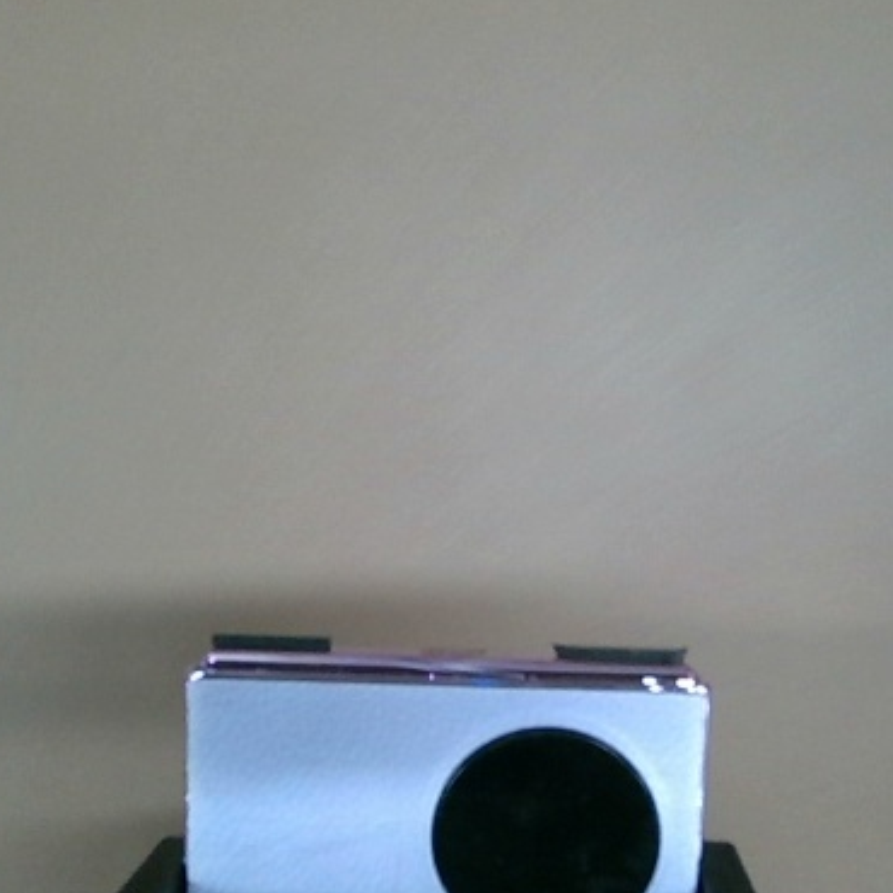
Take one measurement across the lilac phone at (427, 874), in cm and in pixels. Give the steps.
Physical size ≈ 7.3 cm
Edge pixels: (189, 871), (696, 878)
Size in the image = sqrt((696 - 189)^2 + (878 - 871)^2) = 507 px
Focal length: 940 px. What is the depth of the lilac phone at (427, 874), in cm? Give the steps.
Distance from the camera = focal length * physical size / size in the image = 940 * 7.3 / 507 = 13.5 cm
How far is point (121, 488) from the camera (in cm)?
22.1
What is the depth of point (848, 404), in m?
0.232
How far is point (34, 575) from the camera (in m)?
0.220
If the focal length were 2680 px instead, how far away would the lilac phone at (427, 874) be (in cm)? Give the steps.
Distance from the camera = focal length * physical size / size in the image = 2680 * 7.3 / 507 = 38.6 cm
